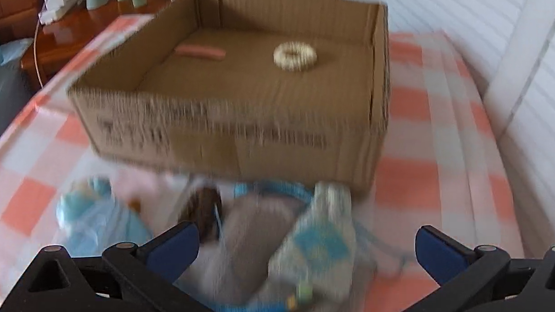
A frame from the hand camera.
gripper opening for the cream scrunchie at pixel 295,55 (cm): 5
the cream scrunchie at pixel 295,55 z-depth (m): 0.37
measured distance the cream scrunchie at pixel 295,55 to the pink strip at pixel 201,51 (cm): 11
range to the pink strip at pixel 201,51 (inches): 15
